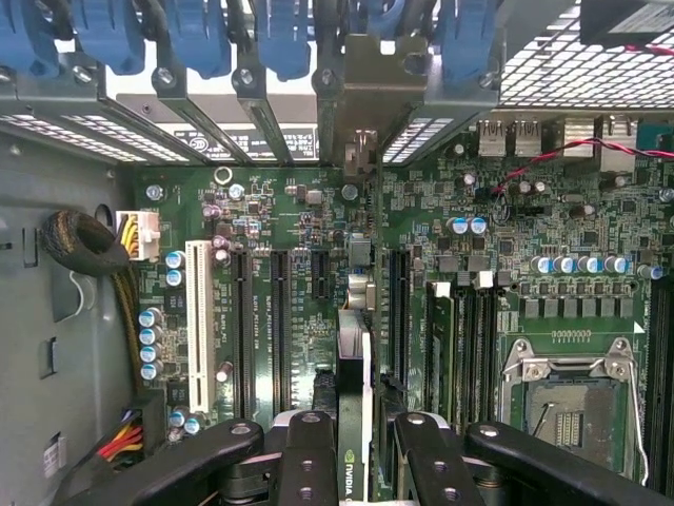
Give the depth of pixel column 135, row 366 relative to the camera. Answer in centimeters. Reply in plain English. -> About 21.5 cm.
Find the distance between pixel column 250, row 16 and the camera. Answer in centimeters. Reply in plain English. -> Somewhere near 9.7 cm.
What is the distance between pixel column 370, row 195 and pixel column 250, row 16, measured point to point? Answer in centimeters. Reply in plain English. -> Around 12.7 cm, point to point.
